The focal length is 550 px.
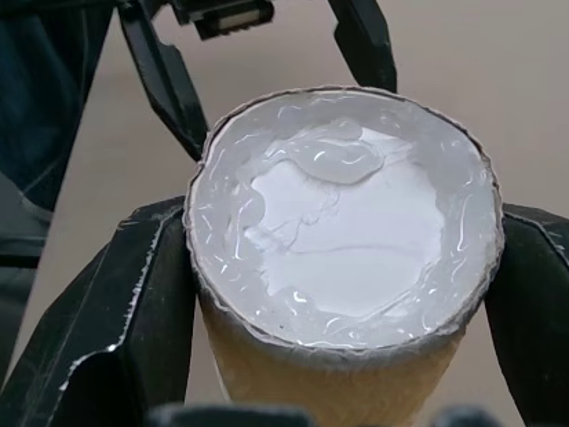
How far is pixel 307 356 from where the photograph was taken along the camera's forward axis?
79 millimetres

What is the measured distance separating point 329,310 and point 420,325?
0.044 feet

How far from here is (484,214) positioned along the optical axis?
8.9 centimetres

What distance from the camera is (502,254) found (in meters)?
0.09

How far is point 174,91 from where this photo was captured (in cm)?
19.1

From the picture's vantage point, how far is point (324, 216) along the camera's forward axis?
9.3 centimetres

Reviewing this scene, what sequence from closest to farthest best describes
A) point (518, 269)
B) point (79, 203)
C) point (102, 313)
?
point (102, 313), point (518, 269), point (79, 203)

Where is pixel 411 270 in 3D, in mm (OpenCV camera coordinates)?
(20, 9, 86)

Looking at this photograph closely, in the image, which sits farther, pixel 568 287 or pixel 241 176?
pixel 241 176

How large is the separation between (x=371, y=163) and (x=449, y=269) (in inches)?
0.95

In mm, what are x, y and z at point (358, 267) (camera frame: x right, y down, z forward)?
(12, 9, 87)

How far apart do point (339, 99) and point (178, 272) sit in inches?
1.72

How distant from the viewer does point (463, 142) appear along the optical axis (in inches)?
3.81

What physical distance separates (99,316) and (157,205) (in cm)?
3.6

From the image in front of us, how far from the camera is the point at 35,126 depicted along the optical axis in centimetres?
81.3

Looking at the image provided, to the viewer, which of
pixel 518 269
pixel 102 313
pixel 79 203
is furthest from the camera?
pixel 79 203

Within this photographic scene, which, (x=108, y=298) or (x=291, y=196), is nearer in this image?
(x=108, y=298)

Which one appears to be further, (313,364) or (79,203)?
(79,203)

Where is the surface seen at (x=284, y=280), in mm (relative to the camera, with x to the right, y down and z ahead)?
(0, 10, 86)

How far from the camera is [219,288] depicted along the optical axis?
8.3 centimetres

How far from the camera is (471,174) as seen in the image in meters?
0.09

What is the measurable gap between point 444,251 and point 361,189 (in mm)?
18
